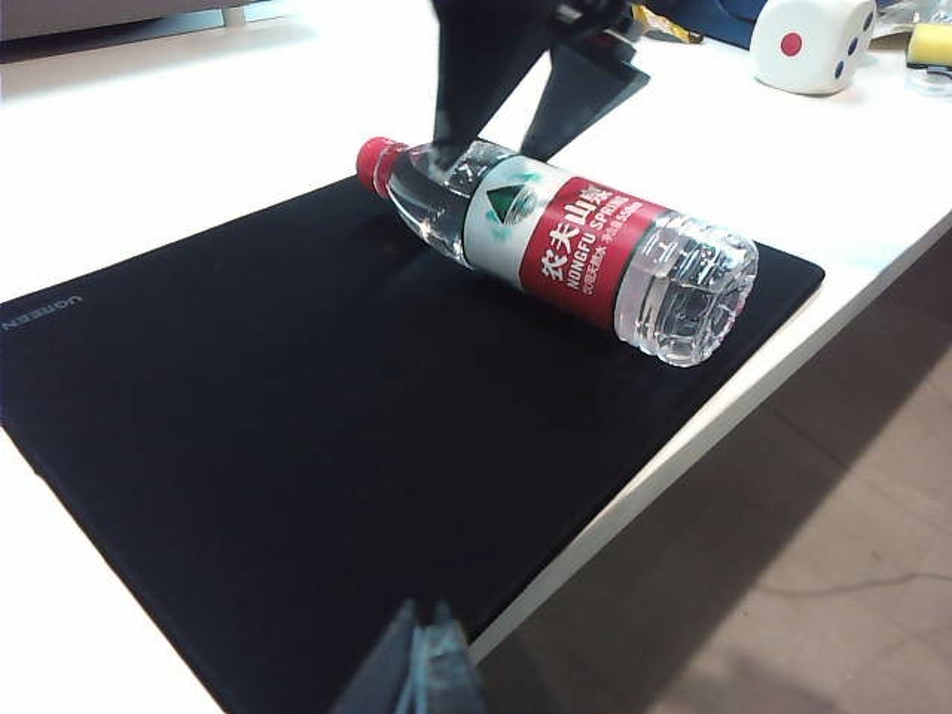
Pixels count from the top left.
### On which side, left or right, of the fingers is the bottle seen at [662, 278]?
Right.

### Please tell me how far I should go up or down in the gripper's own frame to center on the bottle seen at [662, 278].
Down by 3.0 cm.

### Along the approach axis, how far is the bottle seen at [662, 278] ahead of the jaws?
Around 20.2 cm.

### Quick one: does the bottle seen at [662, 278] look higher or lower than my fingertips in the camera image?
Higher.

